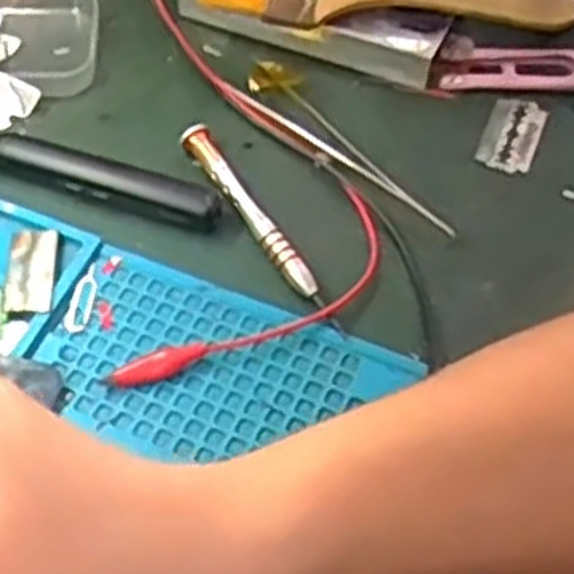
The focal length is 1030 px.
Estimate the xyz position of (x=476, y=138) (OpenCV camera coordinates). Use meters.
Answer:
(0.082, -0.065, 0.455)

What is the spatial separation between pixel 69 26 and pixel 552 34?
222 mm

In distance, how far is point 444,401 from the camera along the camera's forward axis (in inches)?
11.42

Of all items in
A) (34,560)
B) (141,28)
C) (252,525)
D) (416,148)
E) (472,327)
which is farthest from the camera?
(141,28)

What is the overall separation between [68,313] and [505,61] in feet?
0.759

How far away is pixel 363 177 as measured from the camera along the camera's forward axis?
16.97 inches

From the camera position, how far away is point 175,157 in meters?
0.436

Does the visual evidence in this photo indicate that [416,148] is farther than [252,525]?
Yes

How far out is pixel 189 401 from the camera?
37.1 centimetres

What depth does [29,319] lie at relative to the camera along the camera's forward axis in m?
0.383

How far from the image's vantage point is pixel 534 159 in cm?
44.9

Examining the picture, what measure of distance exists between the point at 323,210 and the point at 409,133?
5.5cm

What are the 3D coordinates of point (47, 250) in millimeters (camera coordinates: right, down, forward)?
(-94, -14, 399)

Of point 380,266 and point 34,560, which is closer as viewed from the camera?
point 34,560

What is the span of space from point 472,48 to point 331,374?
185 millimetres

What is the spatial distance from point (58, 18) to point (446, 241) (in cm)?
21.7

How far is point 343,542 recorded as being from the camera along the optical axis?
0.249 meters

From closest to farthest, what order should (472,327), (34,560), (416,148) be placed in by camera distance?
1. (34,560)
2. (472,327)
3. (416,148)

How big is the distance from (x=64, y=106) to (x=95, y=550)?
0.278m

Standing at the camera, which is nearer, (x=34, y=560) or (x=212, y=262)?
(x=34, y=560)

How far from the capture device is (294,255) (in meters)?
0.401

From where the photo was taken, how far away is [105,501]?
22.9cm

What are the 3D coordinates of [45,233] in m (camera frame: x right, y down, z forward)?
(-0.096, -0.021, 0.405)
